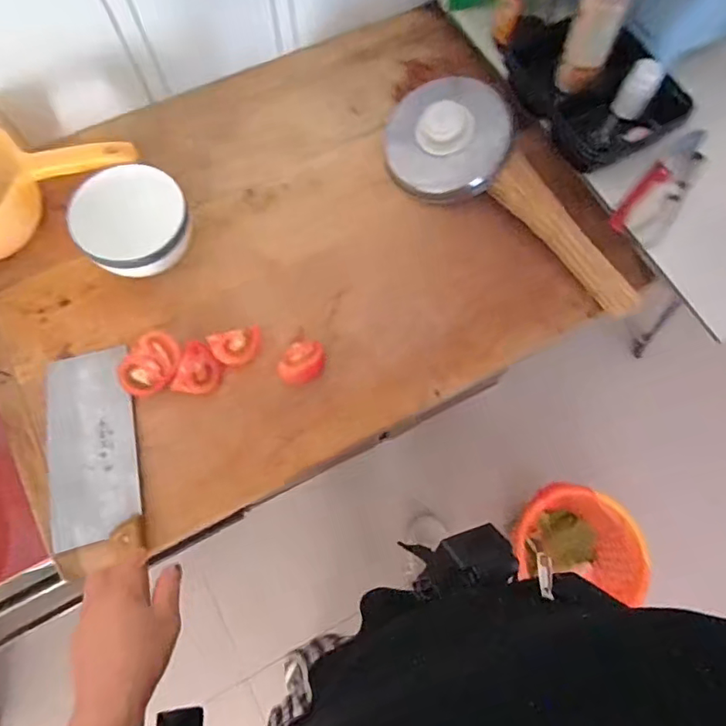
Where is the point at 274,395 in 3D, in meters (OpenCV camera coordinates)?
(-0.103, 0.038, 0.596)

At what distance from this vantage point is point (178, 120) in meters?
0.735

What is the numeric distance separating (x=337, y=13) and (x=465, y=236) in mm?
436

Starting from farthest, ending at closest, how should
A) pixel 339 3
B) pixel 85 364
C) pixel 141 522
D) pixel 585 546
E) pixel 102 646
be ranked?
pixel 585 546 > pixel 339 3 > pixel 85 364 > pixel 141 522 > pixel 102 646

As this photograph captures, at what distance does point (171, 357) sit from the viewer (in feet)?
1.919

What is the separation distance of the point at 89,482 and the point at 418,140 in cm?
56.5

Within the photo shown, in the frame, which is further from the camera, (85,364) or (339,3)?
(339,3)

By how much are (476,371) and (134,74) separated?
0.603 m

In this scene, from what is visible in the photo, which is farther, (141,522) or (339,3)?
(339,3)

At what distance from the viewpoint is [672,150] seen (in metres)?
0.666

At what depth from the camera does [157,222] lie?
23.41 inches

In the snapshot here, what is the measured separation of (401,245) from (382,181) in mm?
99

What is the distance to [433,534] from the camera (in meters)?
1.234

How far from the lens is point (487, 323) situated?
63.4cm

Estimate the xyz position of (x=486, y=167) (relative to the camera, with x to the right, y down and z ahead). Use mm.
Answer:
(161, -255, 672)

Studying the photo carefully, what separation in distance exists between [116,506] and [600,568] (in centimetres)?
107.8

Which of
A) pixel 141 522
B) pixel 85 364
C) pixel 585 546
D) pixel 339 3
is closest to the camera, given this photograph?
pixel 141 522

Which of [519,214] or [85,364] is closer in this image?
[85,364]

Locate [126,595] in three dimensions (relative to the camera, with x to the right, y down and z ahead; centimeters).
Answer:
(-18.7, 18.4, 40.5)

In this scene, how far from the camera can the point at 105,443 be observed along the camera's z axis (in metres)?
0.574

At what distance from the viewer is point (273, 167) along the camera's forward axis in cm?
70.7

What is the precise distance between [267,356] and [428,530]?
797 millimetres

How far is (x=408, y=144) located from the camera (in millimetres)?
679
